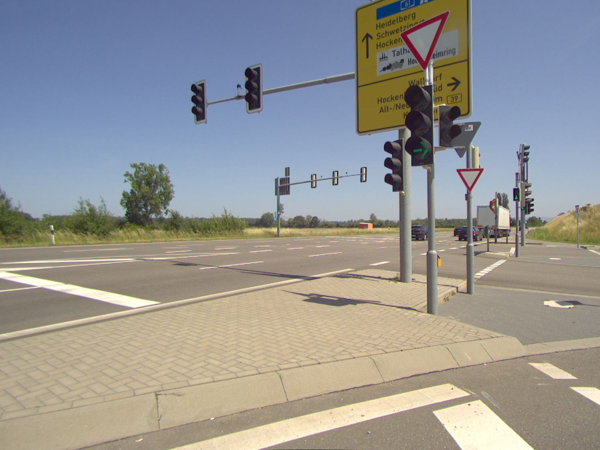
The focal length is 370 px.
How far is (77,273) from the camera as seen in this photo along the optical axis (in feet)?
30.8

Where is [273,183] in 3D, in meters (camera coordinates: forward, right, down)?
(39.39, -2.72, -4.21)

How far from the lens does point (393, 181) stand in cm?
843

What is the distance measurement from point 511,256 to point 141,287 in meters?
15.4

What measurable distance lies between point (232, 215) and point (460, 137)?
33490 millimetres

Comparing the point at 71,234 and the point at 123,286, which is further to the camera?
the point at 71,234

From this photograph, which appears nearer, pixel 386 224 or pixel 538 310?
pixel 538 310

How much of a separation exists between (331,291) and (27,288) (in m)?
6.04

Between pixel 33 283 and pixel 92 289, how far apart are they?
1.67 meters

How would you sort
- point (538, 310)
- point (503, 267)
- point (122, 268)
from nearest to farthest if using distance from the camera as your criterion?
1. point (538, 310)
2. point (122, 268)
3. point (503, 267)

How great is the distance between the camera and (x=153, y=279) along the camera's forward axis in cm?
900

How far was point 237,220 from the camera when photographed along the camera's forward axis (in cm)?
3741

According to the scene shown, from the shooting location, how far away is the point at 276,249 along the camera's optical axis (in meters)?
17.9

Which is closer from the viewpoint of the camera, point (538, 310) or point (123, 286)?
point (538, 310)

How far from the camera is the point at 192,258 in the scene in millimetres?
13474

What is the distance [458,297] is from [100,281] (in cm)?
785

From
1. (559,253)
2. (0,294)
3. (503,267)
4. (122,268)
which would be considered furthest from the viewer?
(559,253)

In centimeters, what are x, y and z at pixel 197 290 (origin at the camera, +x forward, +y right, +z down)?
(762, -209, 129)

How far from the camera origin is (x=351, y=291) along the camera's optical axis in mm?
6899

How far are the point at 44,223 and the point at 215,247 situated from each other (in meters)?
14.0

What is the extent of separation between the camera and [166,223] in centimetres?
3178

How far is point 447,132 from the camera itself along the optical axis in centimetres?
548

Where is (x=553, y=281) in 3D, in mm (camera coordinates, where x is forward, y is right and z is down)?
(9557, 6747, 1439)
